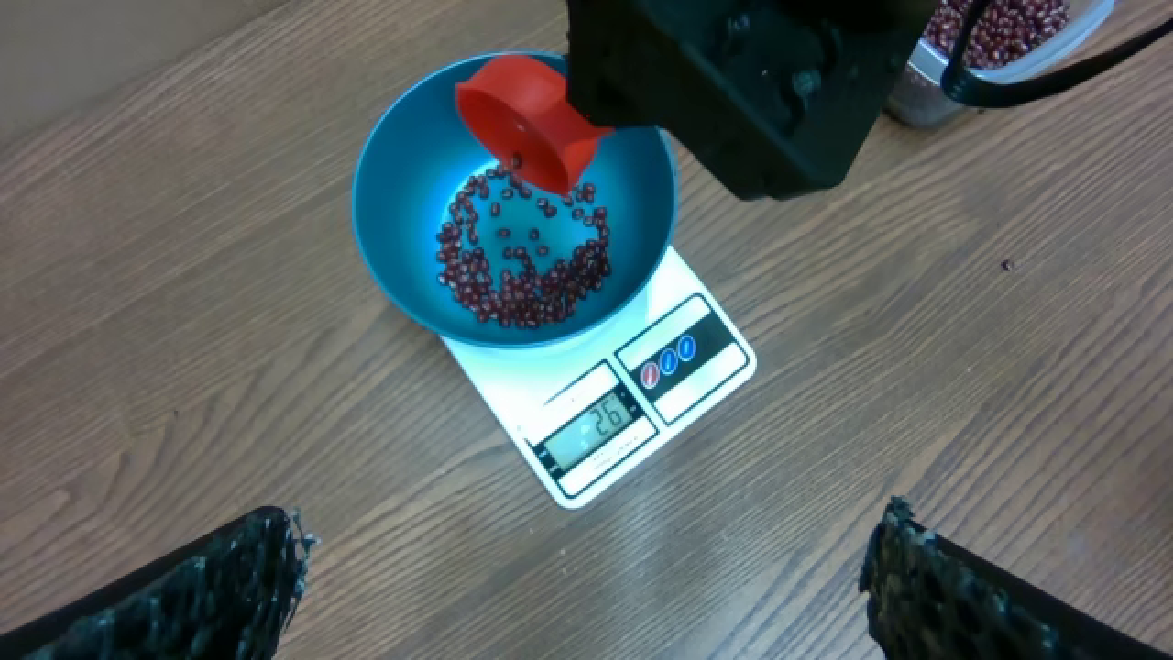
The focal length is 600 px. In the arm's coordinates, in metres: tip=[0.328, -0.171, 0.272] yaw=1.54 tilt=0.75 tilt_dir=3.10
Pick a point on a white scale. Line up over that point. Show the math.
White scale: pixel (596, 395)
Going straight down, the gripper lands at: (581, 519)
Offset right in the picture ≈ 0.009 m
Offset up in the picture ≈ 0.072 m
Picture right, in the arm's axes = (cos(yaw), sin(yaw)) = (cos(1.54), sin(1.54)) = (0.031, 1.000)
Picture up, in the arm's axes = (-sin(yaw), cos(yaw)) = (-1.000, 0.031)
Move = offset right · picture right + offset up · picture up = 0.009 · (0.031, 1.000) + 0.072 · (-1.000, 0.031) = (-0.072, 0.011) m
Target = tip + move = (0.328, -0.171) + (-0.072, 0.011) = (0.256, -0.160) m
Length of the move = √((-0.072)² + 0.011²) = 0.073 m
Lined up before the move (within 0.02 m)? 0.073 ≥ 0.02, so no
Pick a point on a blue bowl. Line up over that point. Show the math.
Blue bowl: pixel (422, 156)
Going straight down, the gripper lands at: (581, 519)
Offset right in the picture ≈ -0.094 m
Offset up in the picture ≈ 0.202 m
Picture right, in the arm's axes = (cos(yaw), sin(yaw)) = (cos(1.54), sin(1.54)) = (0.031, 1.000)
Picture up, in the arm's axes = (-sin(yaw), cos(yaw)) = (-1.000, 0.031)
Move = offset right · picture right + offset up · picture up = -0.094 · (0.031, 1.000) + 0.202 · (-1.000, 0.031) = (-0.205, -0.088) m
Target = tip + move = (0.328, -0.171) + (-0.205, -0.088) = (0.123, -0.259) m
Length of the move = √((-0.205)² + (-0.088)²) = 0.223 m
Lined up before the move (within 0.02 m)? 0.223 ≥ 0.02, so no
